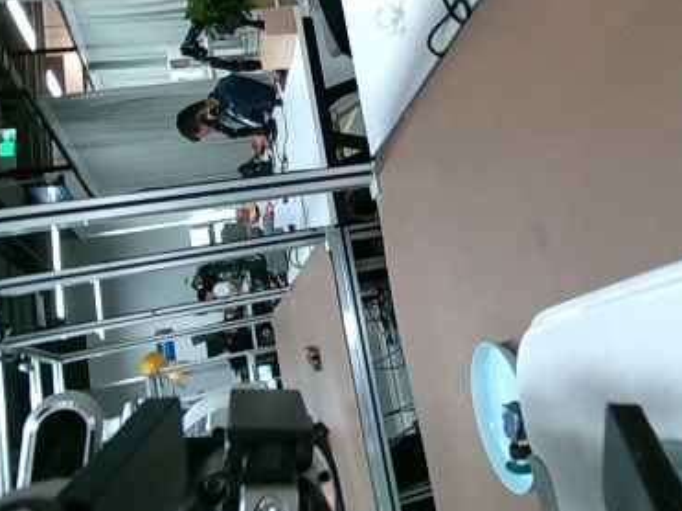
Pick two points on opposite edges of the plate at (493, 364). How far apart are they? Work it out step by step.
Physical size ~ 18.3 cm
Edges: (488, 342), (509, 489)
Size in pixels = sqrt((509 - 488)**2 + (489 - 342)**2) = 148 px
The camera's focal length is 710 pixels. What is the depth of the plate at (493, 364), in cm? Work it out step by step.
Distance = focal length * physical size / size in pixels = 710 * 18.3 / 148 = 87.8 cm
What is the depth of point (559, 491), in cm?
42.5
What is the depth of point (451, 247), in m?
1.037
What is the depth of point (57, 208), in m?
1.166
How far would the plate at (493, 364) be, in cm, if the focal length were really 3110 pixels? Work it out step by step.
Distance = focal length * physical size / size in pixels = 3110 * 18.3 / 148 = 384.5 cm
